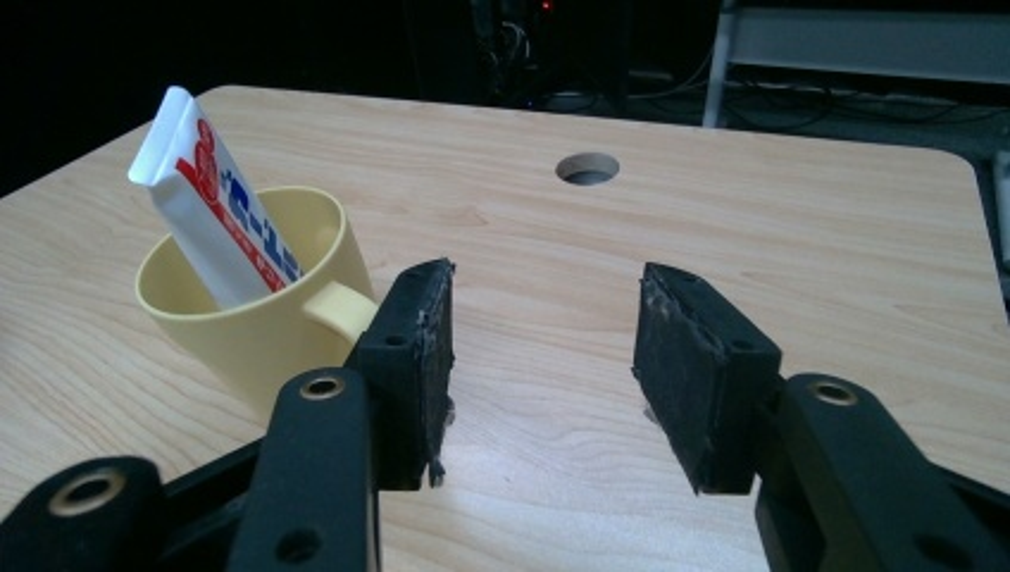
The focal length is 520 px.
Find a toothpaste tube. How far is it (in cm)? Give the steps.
Location: (232, 246)
Edge pixels: (152, 124), (262, 297)
Size in the image = √((262 − 152)² + (297 − 124)²) = 205 px
Actual size ≈ 6.4 cm
Distance from the camera = focal length × actual size ÷ size in the image = 520 × 6.4 ÷ 205 = 16.2 cm
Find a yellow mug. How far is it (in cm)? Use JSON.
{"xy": [265, 339], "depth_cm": 19.2}
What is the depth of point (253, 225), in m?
0.19
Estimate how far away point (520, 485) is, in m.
0.23
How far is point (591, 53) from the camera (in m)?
1.61
